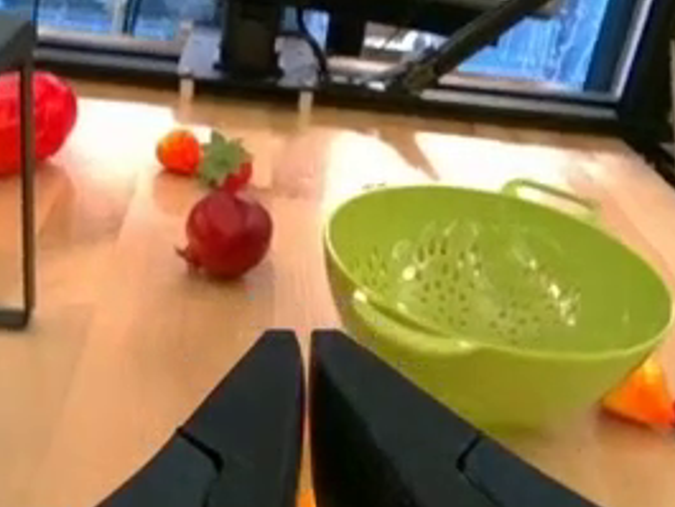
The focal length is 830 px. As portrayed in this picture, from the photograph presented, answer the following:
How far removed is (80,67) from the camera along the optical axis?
0.725 metres

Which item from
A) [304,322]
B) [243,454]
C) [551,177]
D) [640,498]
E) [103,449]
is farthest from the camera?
[551,177]

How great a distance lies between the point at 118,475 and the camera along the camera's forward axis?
0.318m

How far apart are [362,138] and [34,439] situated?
437mm

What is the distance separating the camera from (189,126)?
663 mm

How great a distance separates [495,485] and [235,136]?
61.2 cm

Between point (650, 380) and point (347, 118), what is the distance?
1.335ft

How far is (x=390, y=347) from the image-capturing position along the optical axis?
1.065 ft

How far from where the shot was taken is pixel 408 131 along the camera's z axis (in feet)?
2.399

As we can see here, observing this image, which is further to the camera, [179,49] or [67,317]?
[179,49]

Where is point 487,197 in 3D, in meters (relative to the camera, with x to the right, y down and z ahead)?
(0.074, -0.029, 0.431)

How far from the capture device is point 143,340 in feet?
1.306

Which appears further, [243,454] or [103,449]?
[103,449]

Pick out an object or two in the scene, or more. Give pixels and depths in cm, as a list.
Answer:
- green bowl (497, 289): 41.3 cm
- red fruit (225, 233): 44.4 cm

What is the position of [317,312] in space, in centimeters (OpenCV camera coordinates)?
(-1.3, 3.1, 44.7)

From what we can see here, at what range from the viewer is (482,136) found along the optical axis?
753 mm

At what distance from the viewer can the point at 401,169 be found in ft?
2.144

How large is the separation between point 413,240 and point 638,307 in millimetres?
105
